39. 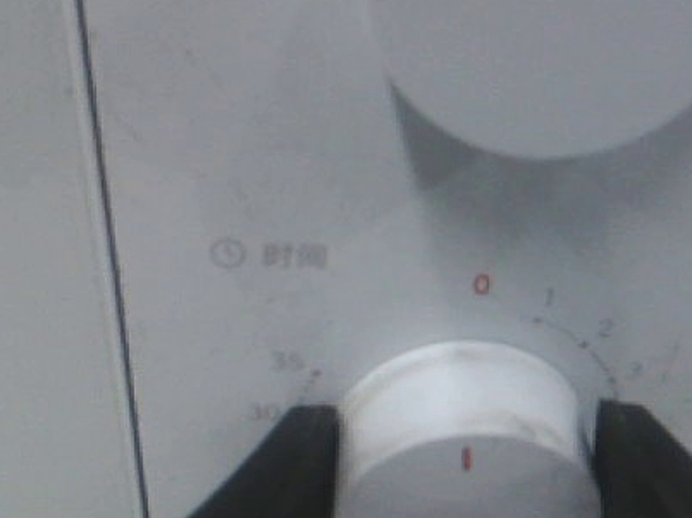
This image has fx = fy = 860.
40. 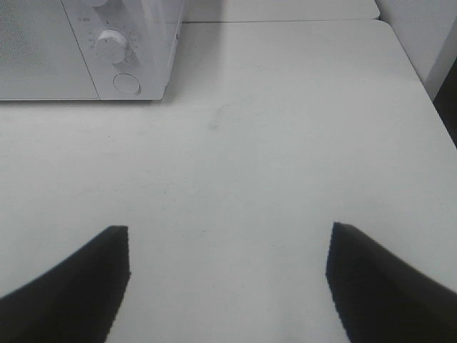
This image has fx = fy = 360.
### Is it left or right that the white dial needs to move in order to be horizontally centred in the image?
right

